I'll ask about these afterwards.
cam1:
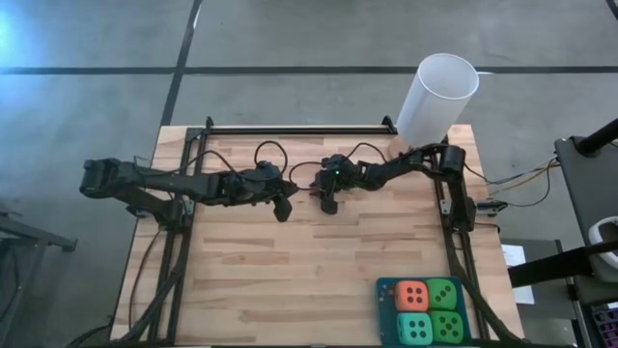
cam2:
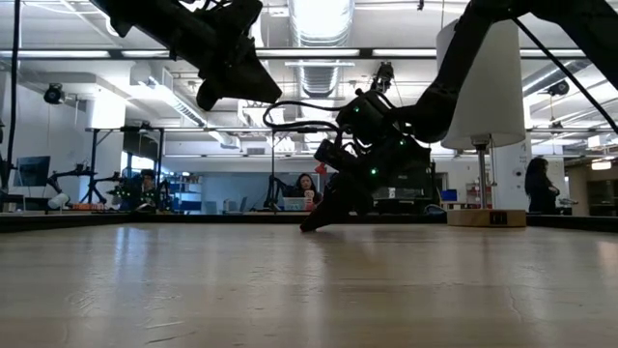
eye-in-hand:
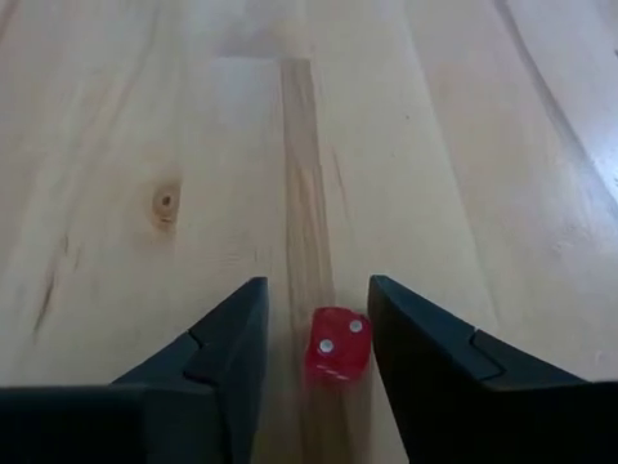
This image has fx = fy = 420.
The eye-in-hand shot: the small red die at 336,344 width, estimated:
1.4 centimetres.
